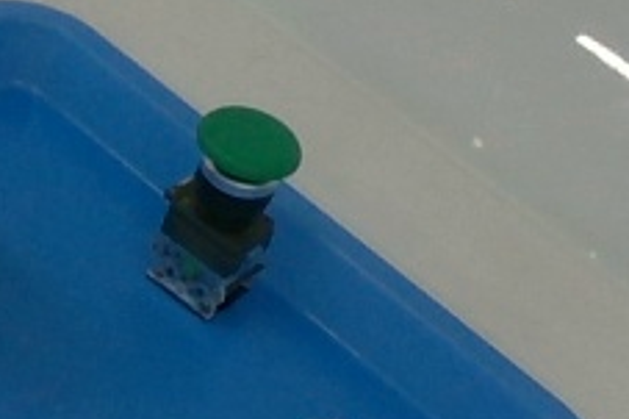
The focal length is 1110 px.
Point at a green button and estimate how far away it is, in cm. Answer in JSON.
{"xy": [247, 142], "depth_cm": 38.9}
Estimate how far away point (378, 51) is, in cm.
60.4
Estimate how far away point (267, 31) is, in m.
0.607
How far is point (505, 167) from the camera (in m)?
0.585
